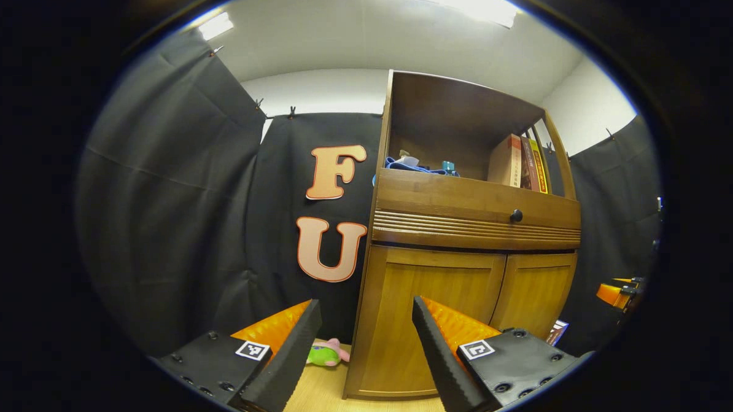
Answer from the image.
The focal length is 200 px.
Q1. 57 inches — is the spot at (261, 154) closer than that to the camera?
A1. Yes.

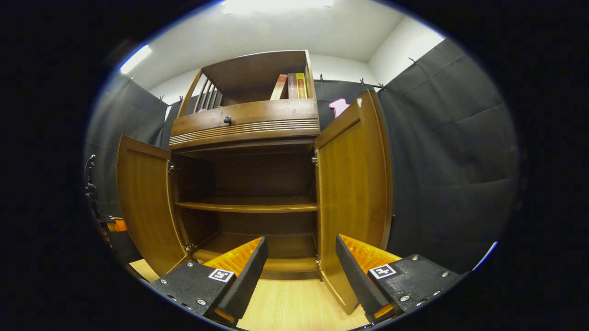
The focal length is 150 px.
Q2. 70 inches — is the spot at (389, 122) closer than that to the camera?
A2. Yes.

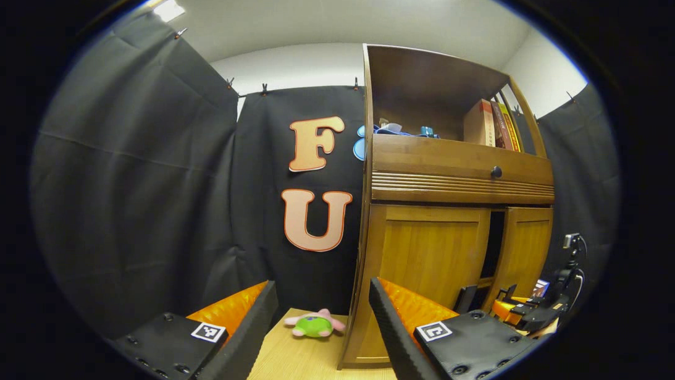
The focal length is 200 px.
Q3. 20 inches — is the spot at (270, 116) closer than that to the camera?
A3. No.

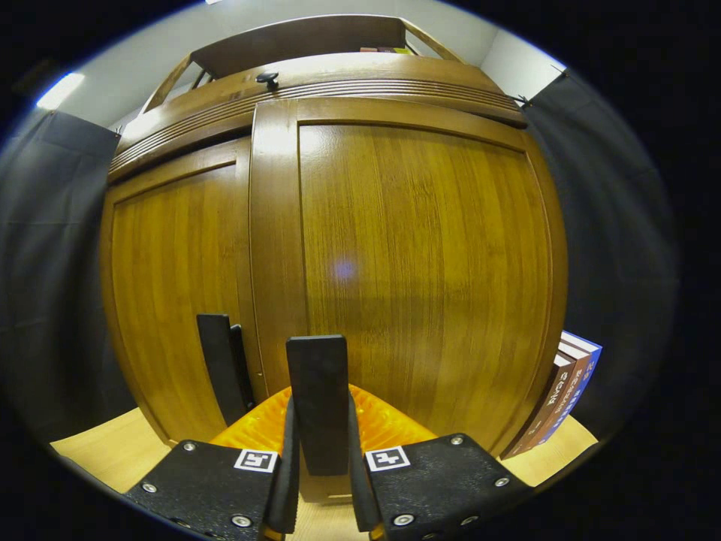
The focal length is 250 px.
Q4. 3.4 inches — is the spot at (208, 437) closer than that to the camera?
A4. No.

